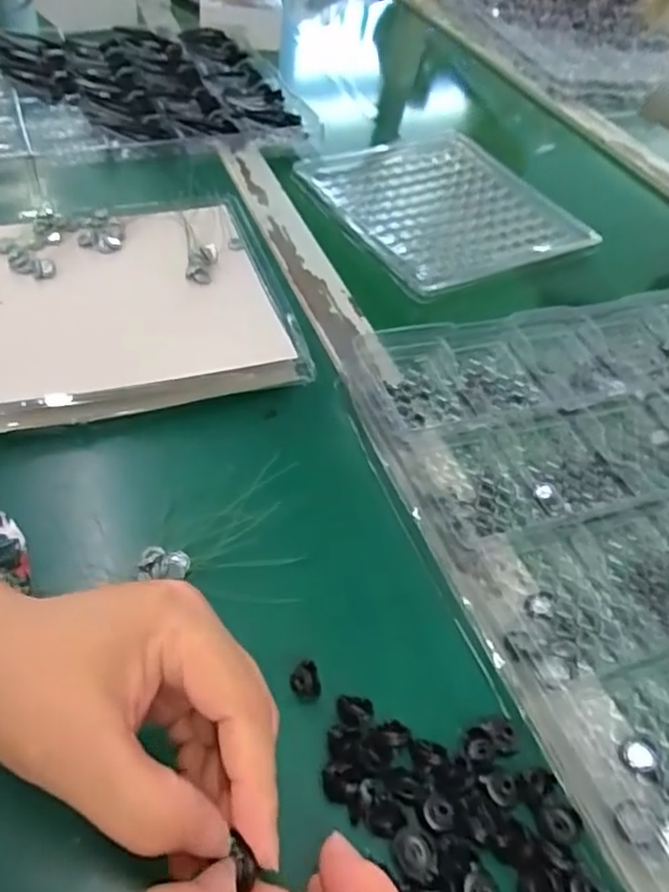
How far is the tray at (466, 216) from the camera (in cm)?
59.8
